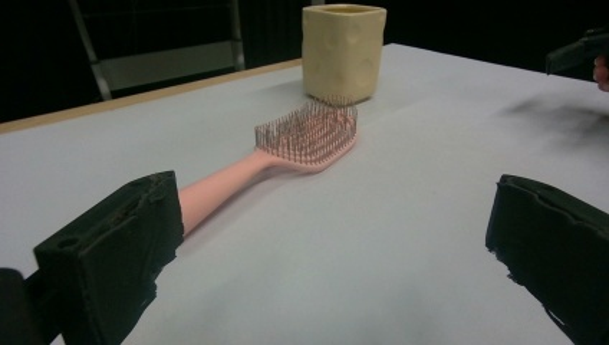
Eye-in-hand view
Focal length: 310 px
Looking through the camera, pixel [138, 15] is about 150 centimeters away.
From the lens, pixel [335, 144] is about 30 centimeters away.
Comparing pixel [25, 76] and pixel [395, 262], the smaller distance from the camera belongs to pixel [395, 262].
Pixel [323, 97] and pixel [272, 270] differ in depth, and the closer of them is pixel [272, 270].
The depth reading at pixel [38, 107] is 143 centimeters.
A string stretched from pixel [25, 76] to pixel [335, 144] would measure 167 centimeters.
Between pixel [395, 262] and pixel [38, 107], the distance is 182 centimeters.
